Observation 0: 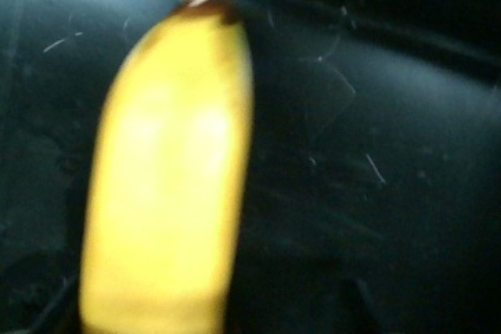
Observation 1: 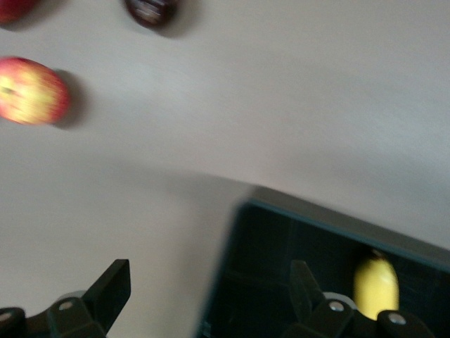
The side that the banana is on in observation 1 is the right.
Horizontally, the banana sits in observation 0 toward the left.
